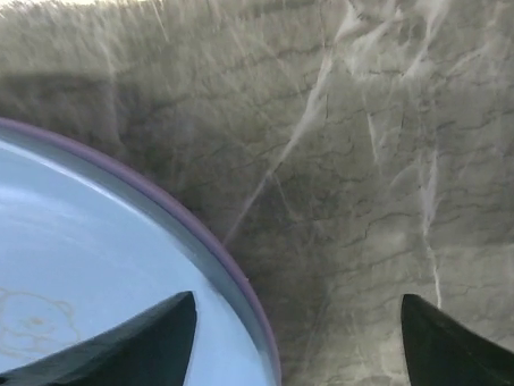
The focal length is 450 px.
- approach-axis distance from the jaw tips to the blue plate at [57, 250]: 0.021 metres
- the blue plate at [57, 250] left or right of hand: left
